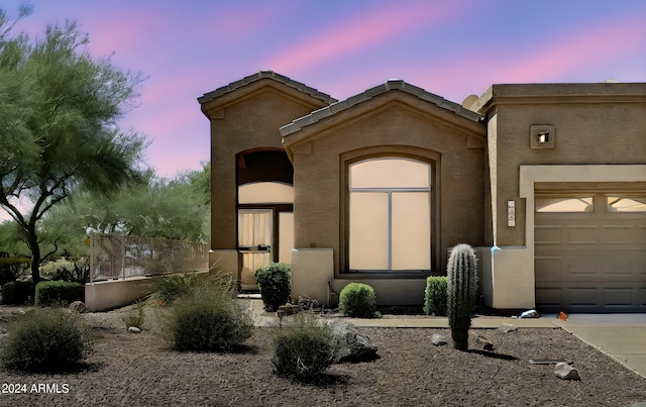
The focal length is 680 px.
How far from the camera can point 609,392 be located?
25.3ft

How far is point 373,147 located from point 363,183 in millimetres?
808

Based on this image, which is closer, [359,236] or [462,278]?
[462,278]

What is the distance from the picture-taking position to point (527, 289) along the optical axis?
523 inches

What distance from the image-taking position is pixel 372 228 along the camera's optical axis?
14.7m

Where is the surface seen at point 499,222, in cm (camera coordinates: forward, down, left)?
(1336, 38, -348)

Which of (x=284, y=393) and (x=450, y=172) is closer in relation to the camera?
(x=284, y=393)

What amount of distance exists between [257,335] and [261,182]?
10311 mm

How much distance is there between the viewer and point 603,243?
13.8m

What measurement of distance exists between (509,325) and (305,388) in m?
5.30

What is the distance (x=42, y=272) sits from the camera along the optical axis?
2456 centimetres

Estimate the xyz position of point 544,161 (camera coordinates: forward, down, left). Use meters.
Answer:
(13.35, -0.84, -4.38)

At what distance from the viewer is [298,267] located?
46.5 feet

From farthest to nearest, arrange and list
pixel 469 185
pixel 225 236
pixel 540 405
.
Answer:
pixel 225 236 > pixel 469 185 > pixel 540 405

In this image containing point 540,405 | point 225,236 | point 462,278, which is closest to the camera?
point 540,405

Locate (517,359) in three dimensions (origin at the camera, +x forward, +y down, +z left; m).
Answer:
(9.27, 2.13, -2.67)

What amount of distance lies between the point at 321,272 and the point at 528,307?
13.8 ft

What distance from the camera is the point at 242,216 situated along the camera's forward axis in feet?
67.8

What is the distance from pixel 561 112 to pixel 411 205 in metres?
3.64

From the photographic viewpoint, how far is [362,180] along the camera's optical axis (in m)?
14.7

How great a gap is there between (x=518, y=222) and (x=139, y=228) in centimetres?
2662

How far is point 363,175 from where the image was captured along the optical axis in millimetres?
14727

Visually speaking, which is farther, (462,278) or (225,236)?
(225,236)
